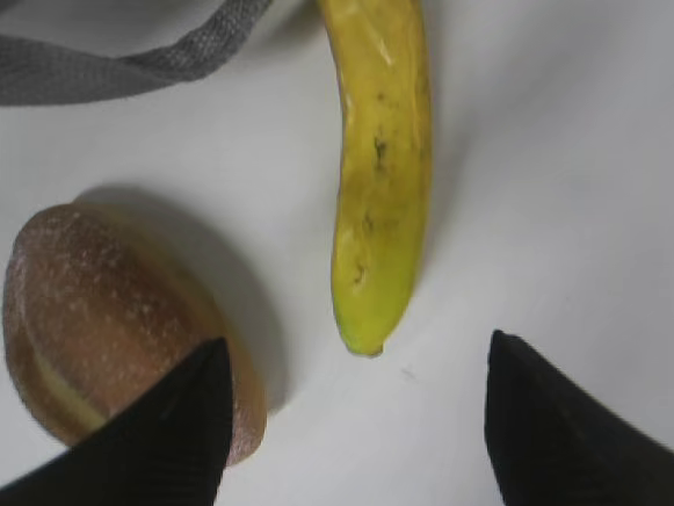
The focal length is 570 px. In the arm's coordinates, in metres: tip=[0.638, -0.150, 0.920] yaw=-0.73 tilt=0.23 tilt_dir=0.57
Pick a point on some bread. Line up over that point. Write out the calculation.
Bread: at (96, 315)
Where the gripper would land: (339, 274)
Gap right in the picture ~ -0.078 m
Gap up in the picture ~ -0.006 m
Picture right, in the arm's axes = (cos(yaw), sin(yaw)) = (cos(-0.73), sin(-0.73)) = (0.745, -0.667)
Picture up, in the arm's axes = (-sin(yaw), cos(yaw)) = (0.667, 0.745)
Move = gap right * picture right + gap up * picture up = -0.078 * (0.745, -0.667) + (-0.006) * (0.667, 0.745) = (-0.062, 0.048) m
Goal = tip + move = (0.638, -0.150) + (-0.062, 0.048) = (0.576, -0.102) m
Length of the move = sqrt((-0.062)**2 + 0.048**2) = 0.078 m
Lined up before moving (within 0.02 m)? 0.078 >= 0.02, so no
